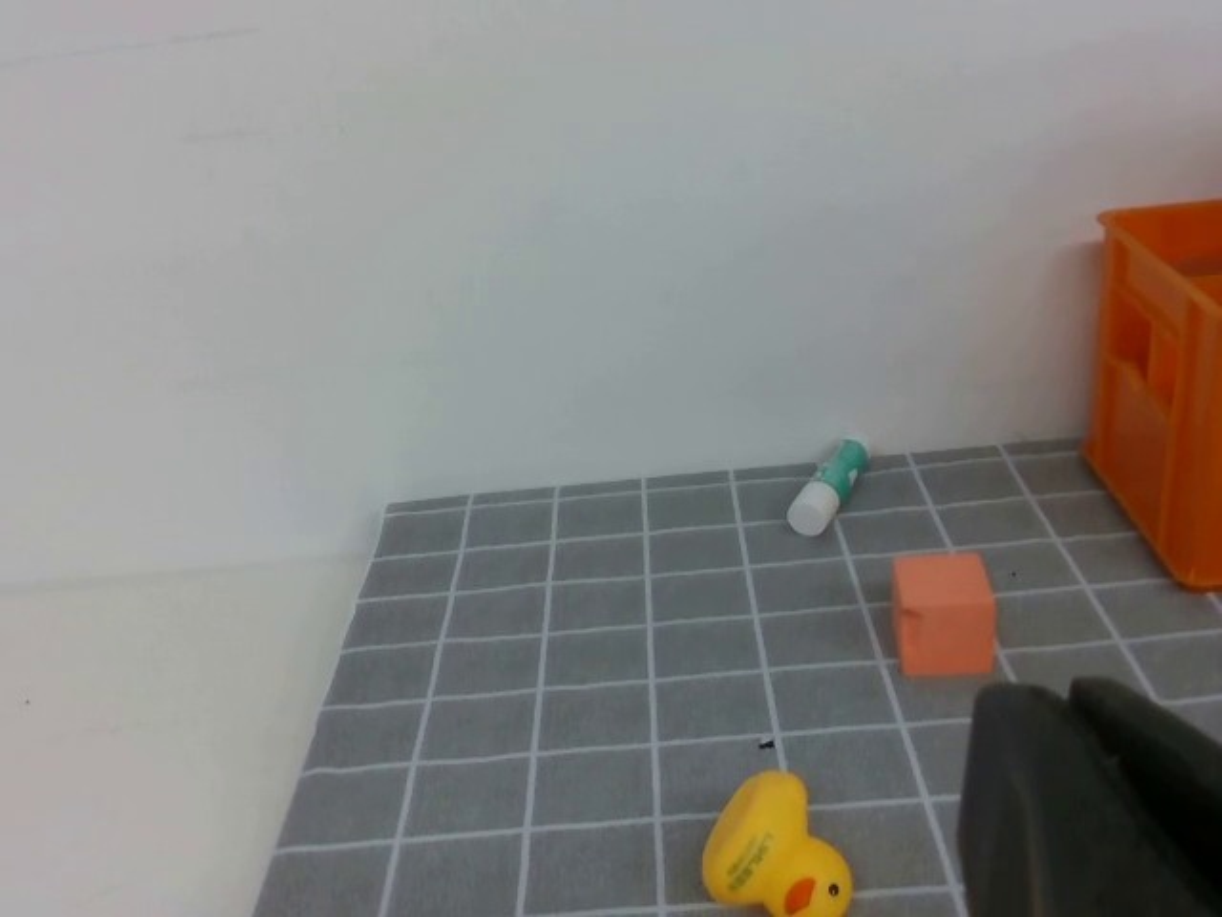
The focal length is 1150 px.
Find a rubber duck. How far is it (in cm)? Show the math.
Location: (766, 860)
Opposite edges: (707, 844), (829, 844)
Apparent span = 829 - 707 = 122 px
Actual span ≈ 4.0 cm
Distance = focal length · actual span / apparent span = 1150 · 4.0 / 122 = 37.7 cm
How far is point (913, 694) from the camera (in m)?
0.48
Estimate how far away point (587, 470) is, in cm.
66.4
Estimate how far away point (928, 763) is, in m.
0.44
